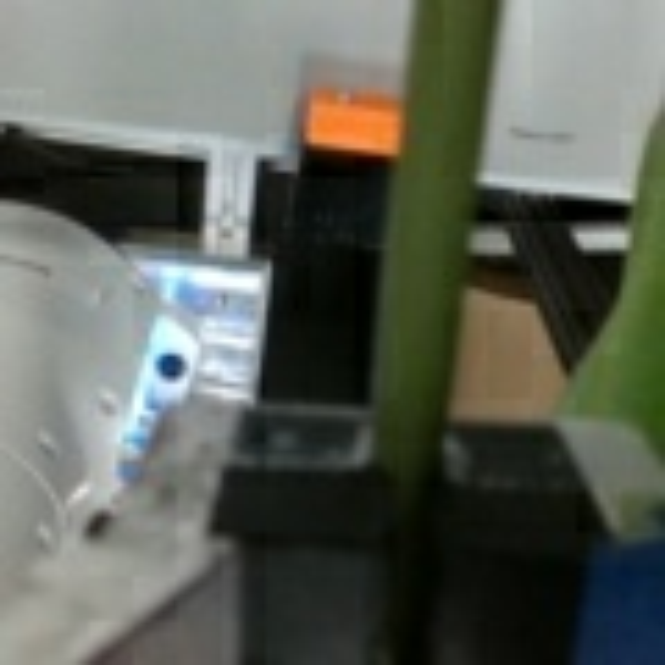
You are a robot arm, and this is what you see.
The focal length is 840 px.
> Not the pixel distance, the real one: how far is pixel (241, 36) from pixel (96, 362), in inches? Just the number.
6.8
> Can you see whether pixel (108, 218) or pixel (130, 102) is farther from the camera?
pixel (108, 218)
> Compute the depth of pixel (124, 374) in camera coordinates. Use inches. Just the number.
15.4
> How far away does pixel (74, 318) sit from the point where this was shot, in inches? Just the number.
15.0
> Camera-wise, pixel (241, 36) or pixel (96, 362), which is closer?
pixel (241, 36)
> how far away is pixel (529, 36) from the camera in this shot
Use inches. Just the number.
10.8
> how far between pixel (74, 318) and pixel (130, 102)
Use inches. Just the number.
5.2
